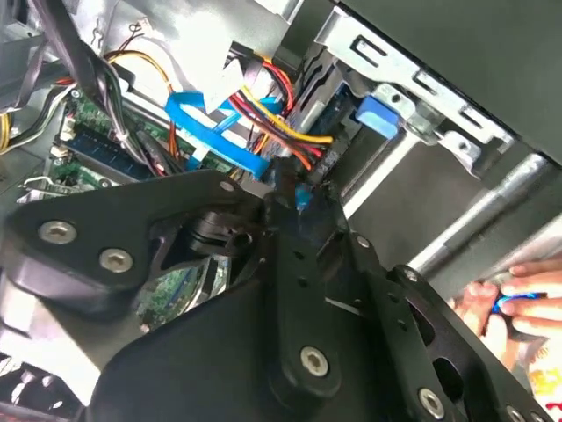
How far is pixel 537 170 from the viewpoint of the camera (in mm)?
134

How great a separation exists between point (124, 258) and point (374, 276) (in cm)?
6.5

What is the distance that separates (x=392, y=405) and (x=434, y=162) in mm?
181

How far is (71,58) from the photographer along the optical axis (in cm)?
16.1

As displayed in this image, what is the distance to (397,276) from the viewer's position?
11.4cm

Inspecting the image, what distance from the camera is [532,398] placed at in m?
0.08

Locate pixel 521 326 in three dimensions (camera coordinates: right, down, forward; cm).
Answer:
(24.6, 11.9, 35.0)

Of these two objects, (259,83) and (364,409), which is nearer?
(364,409)

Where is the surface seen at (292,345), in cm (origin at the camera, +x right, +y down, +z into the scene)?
(0.2, 2.5, 6.3)

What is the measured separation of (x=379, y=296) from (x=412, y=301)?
23mm

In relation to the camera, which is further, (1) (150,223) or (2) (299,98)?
(2) (299,98)

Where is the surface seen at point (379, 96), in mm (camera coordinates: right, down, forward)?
(38, -43, 131)

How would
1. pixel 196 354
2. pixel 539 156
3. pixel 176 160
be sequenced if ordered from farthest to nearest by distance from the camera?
pixel 176 160 → pixel 539 156 → pixel 196 354

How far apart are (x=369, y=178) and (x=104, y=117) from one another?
237 millimetres

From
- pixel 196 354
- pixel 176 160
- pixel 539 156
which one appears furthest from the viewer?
pixel 176 160

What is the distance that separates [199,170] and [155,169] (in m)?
0.16

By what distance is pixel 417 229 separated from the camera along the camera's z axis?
0.20 m

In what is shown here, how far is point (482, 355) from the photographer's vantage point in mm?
91

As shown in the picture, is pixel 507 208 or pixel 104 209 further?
pixel 507 208

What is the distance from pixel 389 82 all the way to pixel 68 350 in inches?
4.61

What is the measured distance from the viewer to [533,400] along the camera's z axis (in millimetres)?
83

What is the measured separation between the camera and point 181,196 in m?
0.09

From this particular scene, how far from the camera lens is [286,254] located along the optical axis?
0.09 meters
